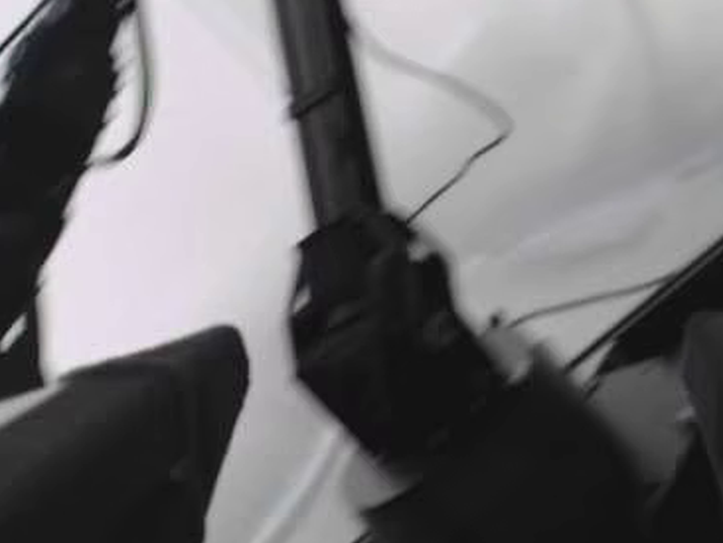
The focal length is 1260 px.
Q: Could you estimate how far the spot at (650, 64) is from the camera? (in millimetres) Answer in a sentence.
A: The distance from the camera to the spot at (650, 64) comes out to 832 millimeters.
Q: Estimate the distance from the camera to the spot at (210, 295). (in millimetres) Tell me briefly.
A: The depth of the spot at (210, 295) is 1031 millimeters.
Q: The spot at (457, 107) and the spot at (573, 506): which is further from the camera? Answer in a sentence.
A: Comparing the spot at (457, 107) with the spot at (573, 506), the object at greater depth is the spot at (457, 107).
